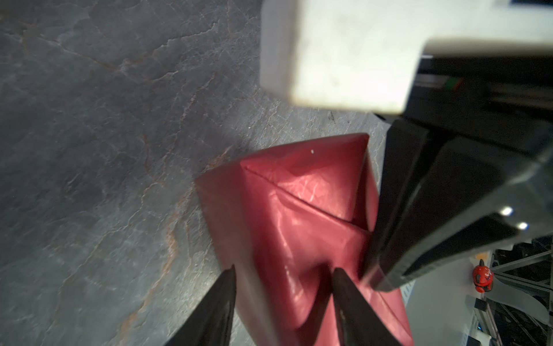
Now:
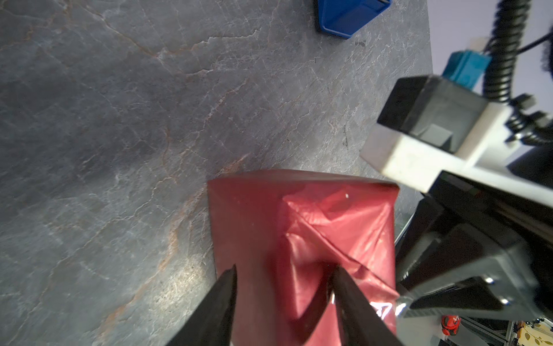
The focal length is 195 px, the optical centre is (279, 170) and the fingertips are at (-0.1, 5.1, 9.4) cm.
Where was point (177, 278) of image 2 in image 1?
[183, 278]
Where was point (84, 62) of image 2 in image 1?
[50, 88]
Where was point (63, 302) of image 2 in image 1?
[75, 317]
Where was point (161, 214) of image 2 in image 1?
[155, 219]
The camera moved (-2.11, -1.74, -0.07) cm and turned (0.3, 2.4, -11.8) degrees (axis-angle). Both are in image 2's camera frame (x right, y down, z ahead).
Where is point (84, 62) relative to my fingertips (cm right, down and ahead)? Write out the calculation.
Same point in image 1: (50, 88)
Lens distortion: small
Corrected for the turn = (50, 88) rotated by (-0.3, -2.4, 11.8) degrees = (53, 37)
Disparity in x = 53 - 84 = -31 px
Pixels from centre = 53 - 279 = -226 px
Depth = (focal length * move right - pixels from centre * move ahead) / disparity = (195 * (-2.11) - (-226) * (-0.07)) / (-31) = (-411.45 - 15.82) / (-31) = -427.27 / (-31) = 13.8 cm
Right of the camera ~ -13.9 cm
Down from the camera ~ -7.2 cm
From the fingertips = (right, down, depth) - fingertips = (-13.9, -7.2, 13.8) - (-0.1, 5.1, 9.4) = (-13.8, -12.3, 4.4) cm
Between the fingers? no
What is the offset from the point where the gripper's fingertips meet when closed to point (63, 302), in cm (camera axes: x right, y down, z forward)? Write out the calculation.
Same point in image 1: (75, 317)
Lens distortion: small
Corrected for the turn = (75, 317) rotated by (-0.3, -2.4, 11.8) degrees = (28, 278)
Disparity in x = 28 - 63 = -35 px
Pixels from centre = 28 - 279 = -251 px
Depth = (focal length * move right - pixels from centre * move ahead) / disparity = (195 * (-2.11) - (-251) * (-0.07)) / (-35) = (-411.45 - 17.57) / (-35) = -429.02 / (-35) = 12.3 cm
Right of the camera ~ -13.7 cm
Down from the camera ~ 7.8 cm
From the fingertips = (right, down, depth) - fingertips = (-13.7, 7.8, 12.3) - (-0.1, 5.1, 9.4) = (-13.6, 2.7, 2.9) cm
Between the fingers? no
